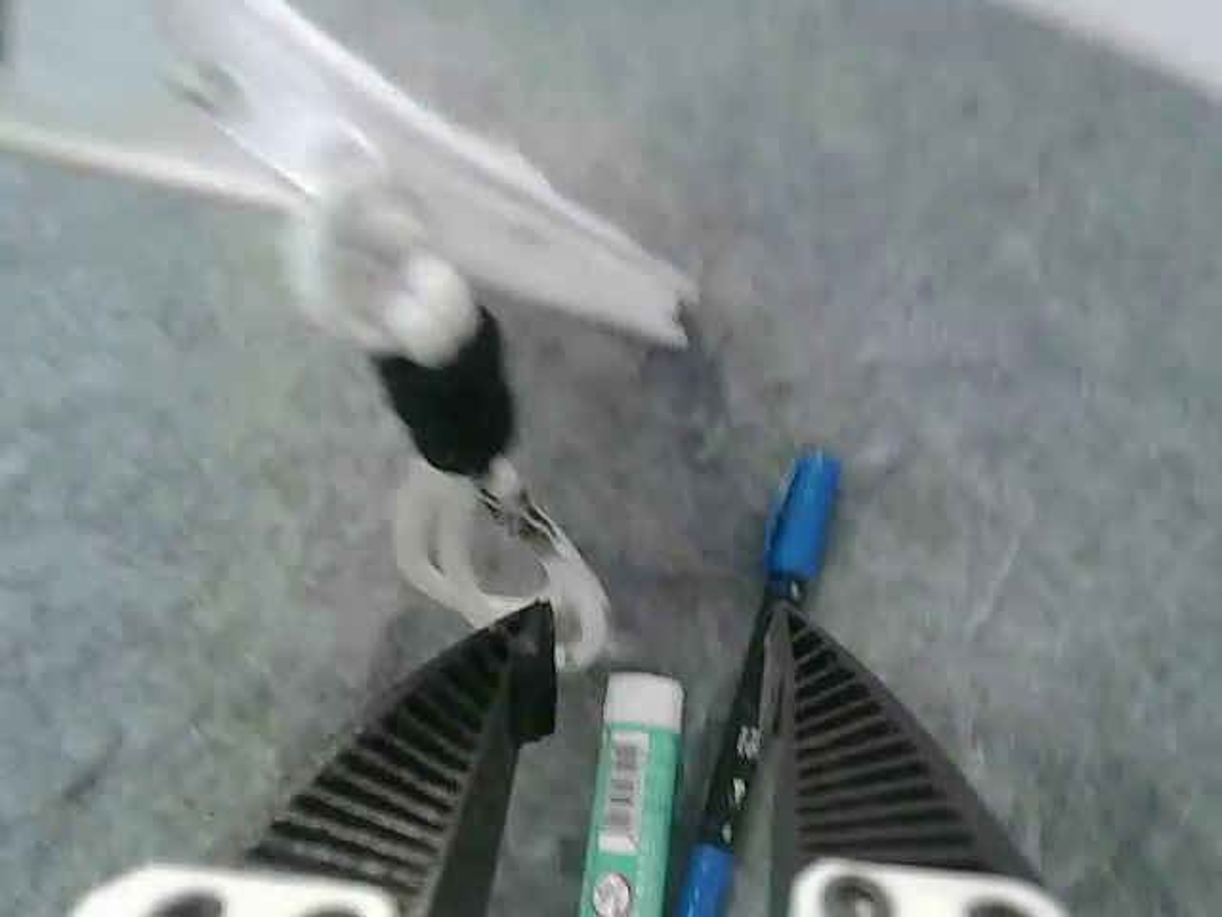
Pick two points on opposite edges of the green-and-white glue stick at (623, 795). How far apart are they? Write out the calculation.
Physical size ≈ 1.9 cm
Edges: (595, 792), (675, 801)
Size in pixels = √((675 - 595)² + (801 - 792)²) = 81 px
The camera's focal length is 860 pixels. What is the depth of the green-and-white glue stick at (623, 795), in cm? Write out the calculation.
Distance = focal length × physical size / size in pixels = 860 × 1.9 / 81 = 20.2 cm
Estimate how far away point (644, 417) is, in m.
0.274
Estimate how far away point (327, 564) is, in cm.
25.3
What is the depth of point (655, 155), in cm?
33.0
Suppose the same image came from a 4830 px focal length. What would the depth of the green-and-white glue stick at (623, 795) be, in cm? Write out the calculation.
Distance = focal length × physical size / size in pixels = 4830 × 1.9 / 81 = 113.3 cm
